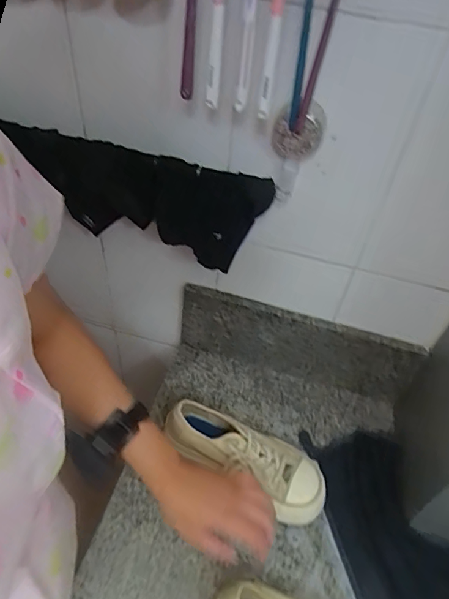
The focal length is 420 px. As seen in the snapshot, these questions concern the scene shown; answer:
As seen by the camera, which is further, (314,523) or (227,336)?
(227,336)

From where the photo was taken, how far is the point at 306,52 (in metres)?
0.373

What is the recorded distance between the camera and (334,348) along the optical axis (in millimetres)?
697

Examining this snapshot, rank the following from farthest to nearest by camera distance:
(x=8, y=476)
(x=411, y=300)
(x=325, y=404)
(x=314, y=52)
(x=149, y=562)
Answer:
1. (x=325, y=404)
2. (x=411, y=300)
3. (x=149, y=562)
4. (x=314, y=52)
5. (x=8, y=476)

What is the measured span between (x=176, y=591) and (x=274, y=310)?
1.330 ft

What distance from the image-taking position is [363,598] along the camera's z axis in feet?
1.852

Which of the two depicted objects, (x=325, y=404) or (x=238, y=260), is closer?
(x=238, y=260)

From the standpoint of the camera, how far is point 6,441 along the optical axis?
0.952 ft

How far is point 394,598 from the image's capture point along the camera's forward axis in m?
0.564

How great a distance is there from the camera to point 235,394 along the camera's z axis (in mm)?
735

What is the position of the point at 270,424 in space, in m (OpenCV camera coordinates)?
(0.076, 0.208, 0.705)

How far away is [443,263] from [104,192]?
0.484 m

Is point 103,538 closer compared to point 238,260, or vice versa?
point 103,538

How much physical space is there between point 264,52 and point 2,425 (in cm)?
37.4

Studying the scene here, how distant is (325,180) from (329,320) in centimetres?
22.4

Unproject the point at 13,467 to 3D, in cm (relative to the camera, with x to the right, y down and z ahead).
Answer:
(-14.7, 11.7, 30.1)

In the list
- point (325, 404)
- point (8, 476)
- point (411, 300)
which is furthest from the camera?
point (325, 404)

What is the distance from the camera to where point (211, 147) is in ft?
1.743

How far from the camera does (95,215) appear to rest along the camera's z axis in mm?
586

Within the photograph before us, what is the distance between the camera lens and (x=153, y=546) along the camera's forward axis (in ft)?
1.867

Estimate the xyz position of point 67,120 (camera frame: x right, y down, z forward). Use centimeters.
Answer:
(-19.8, -22.5, 53.8)

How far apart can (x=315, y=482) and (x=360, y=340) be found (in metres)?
0.226

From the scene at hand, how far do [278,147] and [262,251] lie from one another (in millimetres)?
181
